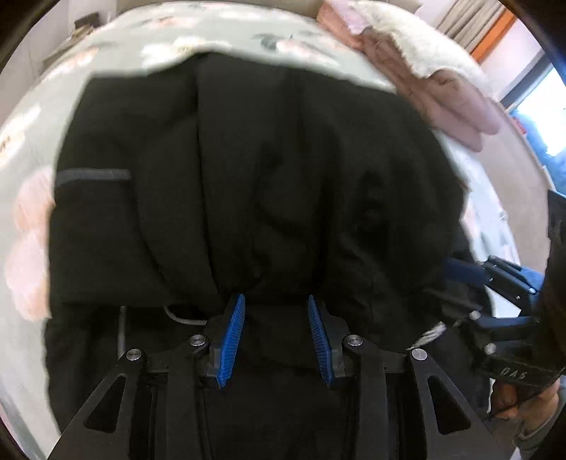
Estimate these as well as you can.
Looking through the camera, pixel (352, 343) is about 3.0 in away.
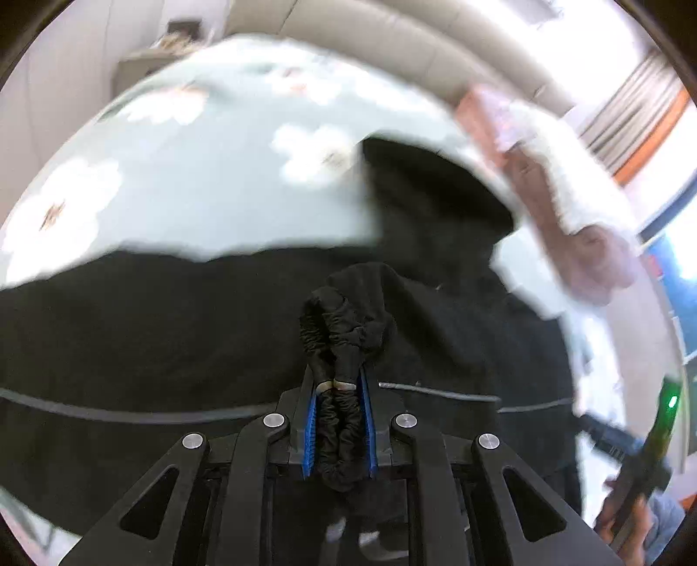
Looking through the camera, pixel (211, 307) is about 6.8 in away.
